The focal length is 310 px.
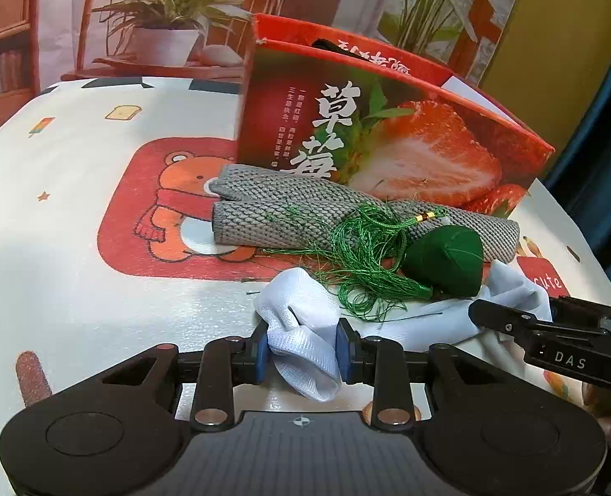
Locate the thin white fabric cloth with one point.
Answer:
(304, 324)

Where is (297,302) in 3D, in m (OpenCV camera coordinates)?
(-0.004, 0.025, 0.140)

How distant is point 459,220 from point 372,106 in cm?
13.1

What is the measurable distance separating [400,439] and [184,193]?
0.24 meters

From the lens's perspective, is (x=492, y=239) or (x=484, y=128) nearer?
(x=484, y=128)

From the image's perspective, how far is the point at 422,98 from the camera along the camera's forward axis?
0.635 ft

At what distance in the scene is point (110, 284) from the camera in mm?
167

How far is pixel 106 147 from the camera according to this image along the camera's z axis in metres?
0.26

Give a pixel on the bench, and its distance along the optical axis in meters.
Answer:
(80, 237), 0.181 meters

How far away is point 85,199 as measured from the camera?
8.10 inches

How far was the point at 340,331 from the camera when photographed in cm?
13.0

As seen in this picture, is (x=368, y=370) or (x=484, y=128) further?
(x=484, y=128)

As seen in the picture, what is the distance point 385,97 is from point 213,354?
191 millimetres

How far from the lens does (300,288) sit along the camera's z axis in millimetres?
147

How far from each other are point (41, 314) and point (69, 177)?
143 mm

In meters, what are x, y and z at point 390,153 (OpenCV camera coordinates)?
(0.066, -0.074, 0.229)

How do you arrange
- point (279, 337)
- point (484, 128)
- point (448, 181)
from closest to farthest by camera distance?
point (279, 337)
point (484, 128)
point (448, 181)

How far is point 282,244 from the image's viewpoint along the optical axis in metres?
0.21

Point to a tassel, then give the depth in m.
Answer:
[372,251], 0.212 m

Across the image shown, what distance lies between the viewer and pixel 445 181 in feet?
0.84
